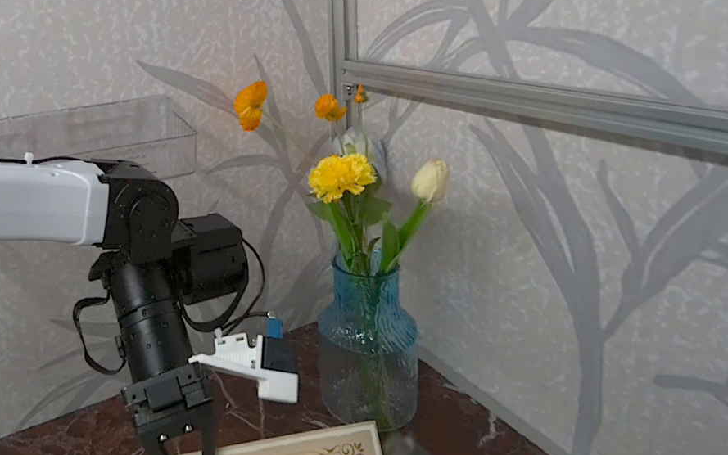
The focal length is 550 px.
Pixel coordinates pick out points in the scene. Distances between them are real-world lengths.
(1) Distance between the spot at [394, 132] and the spot at [560, 242] please
Solution: Approximately 260 millimetres.
(2) What's the distance from my viewpoint to the spot at [560, 242]?
Solution: Approximately 733 millimetres.
(3) how far away is the spot at [409, 374] from the camera in this shot
Solution: Approximately 774 millimetres.
(4) How far away from the viewer does the spot at [203, 49] sit?
Solution: Approximately 751 millimetres.
